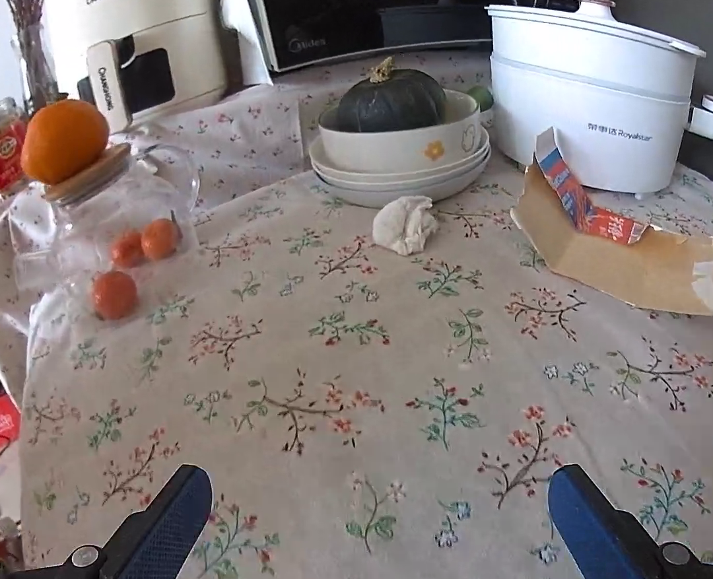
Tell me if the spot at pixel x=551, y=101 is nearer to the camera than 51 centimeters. yes
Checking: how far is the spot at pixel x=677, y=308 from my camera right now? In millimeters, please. Looks like 214 millimeters.
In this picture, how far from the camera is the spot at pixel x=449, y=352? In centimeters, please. It's about 22.4 centimeters away.
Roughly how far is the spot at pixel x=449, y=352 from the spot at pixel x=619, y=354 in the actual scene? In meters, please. About 0.105 meters apart.
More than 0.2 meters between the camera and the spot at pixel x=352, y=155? yes
